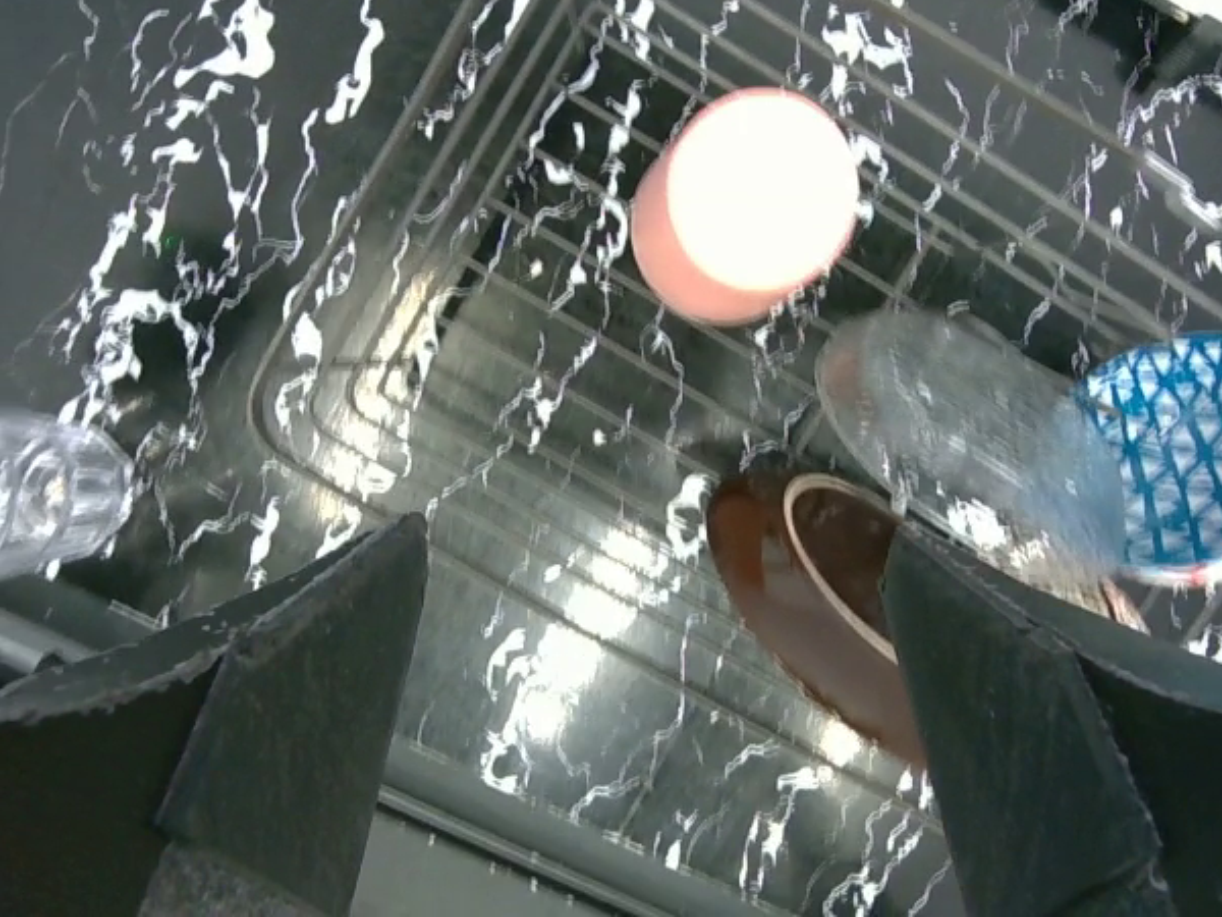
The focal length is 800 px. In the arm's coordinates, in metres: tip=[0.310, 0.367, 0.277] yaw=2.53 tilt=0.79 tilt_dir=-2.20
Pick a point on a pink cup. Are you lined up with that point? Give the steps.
Pink cup: at (746, 204)
Going straight down, the gripper lands at: (648, 434)
Offset right in the picture ≈ 0.031 m
Offset up in the picture ≈ 0.083 m
Picture right, in the arm's axes = (cos(yaw), sin(yaw)) = (cos(2.53), sin(2.53)) = (-0.819, 0.574)
Picture up, in the arm's axes = (-sin(yaw), cos(yaw)) = (-0.574, -0.819)
Move = offset right × picture right + offset up × picture up = 0.031 × (-0.819, 0.574) + 0.083 × (-0.574, -0.819) = (-0.073, -0.050) m
New position = tip + move = (0.310, 0.367) + (-0.073, -0.050) = (0.237, 0.317) m
Distance to move = √((-0.073)² + (-0.050)²) = 0.088 m
Lined up (within 0.02 m)? 0.088 ≥ 0.02, so no
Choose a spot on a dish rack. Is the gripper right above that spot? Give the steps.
Dish rack: at (475, 367)
Going straight down, the gripper lands at: (648, 434)
Offset right in the picture ≈ -0.087 m
Offset up in the picture ≈ 0.035 m
Picture right, in the arm's axes = (cos(yaw), sin(yaw)) = (cos(2.53), sin(2.53)) = (-0.819, 0.574)
Picture up, in the arm's axes = (-sin(yaw), cos(yaw)) = (-0.574, -0.819)
Move = offset right × picture right + offset up × picture up = -0.087 × (-0.819, 0.574) + 0.035 × (-0.574, -0.819) = (0.051, -0.079) m
New position = tip + move = (0.310, 0.367) + (0.051, -0.079) = (0.361, 0.288) m
Distance to move = √(0.051² + (-0.079)²) = 0.094 m
Lined up (within 0.02 m)? 0.094 ≥ 0.02, so no
